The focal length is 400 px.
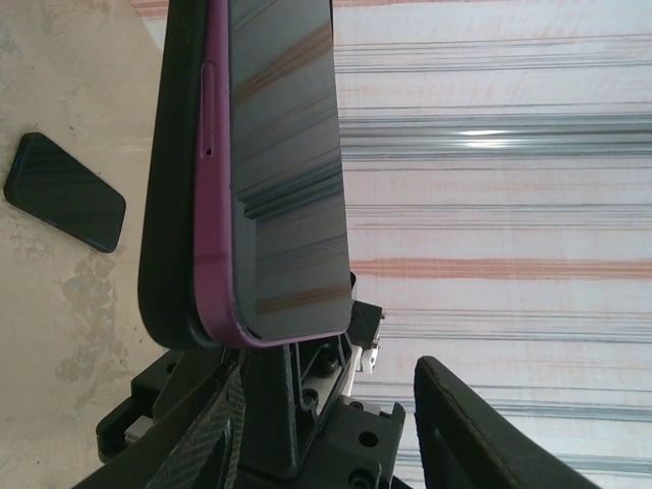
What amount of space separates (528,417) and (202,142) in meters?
0.695

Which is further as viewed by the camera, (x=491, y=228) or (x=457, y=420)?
(x=491, y=228)

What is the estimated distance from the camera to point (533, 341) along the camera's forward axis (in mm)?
644

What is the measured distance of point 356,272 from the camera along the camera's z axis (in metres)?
0.705

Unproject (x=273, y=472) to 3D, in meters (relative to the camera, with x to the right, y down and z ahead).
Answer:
(-0.014, 0.068, 0.117)

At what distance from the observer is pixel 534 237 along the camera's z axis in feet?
2.291

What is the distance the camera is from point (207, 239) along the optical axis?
7.8 cm

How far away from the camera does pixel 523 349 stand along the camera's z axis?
2.105ft

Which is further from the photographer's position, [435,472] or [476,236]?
[476,236]

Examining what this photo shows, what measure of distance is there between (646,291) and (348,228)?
0.508 meters

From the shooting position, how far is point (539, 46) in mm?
568

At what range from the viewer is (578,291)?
0.663m

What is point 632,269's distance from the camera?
66.7 cm

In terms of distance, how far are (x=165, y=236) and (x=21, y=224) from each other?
366mm

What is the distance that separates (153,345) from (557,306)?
0.650m

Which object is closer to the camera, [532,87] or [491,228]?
[532,87]

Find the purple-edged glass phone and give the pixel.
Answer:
[285,154]

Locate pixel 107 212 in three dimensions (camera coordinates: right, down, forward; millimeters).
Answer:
(-249, -34, 458)
